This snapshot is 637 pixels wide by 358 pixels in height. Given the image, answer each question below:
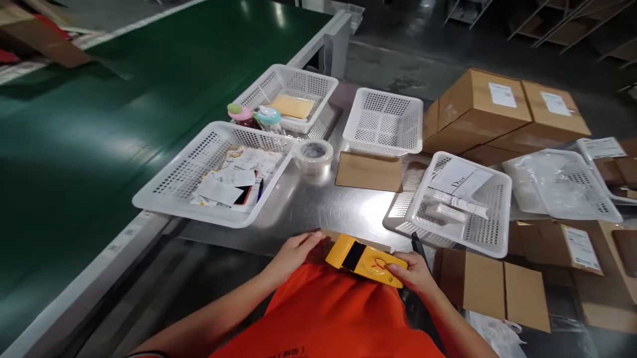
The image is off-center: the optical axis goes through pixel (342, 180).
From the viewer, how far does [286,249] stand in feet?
0.894

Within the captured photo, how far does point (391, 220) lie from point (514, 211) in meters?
0.588

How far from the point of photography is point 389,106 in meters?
0.758

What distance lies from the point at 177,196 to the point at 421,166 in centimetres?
91.5

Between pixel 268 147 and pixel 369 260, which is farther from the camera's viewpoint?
pixel 268 147

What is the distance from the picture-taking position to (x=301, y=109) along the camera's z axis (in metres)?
0.811

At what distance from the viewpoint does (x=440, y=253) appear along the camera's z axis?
0.548 metres

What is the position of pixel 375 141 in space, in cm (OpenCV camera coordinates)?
(15.0, -23.7, 72.2)

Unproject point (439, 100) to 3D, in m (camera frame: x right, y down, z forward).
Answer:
(0.403, -0.438, 0.653)

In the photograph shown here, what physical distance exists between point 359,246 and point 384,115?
30.74 inches

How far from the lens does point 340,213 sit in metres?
0.572

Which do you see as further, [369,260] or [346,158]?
[346,158]

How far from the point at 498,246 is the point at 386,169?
47.5 centimetres

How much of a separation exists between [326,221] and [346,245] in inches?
11.70

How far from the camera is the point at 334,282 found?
298mm

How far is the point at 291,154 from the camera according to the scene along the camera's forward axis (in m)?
0.521

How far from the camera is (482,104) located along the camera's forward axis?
17.52 inches

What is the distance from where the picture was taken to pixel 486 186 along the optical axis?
0.629 m

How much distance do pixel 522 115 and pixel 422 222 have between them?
522 mm

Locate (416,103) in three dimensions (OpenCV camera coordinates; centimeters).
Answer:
(33.1, -45.7, 70.6)
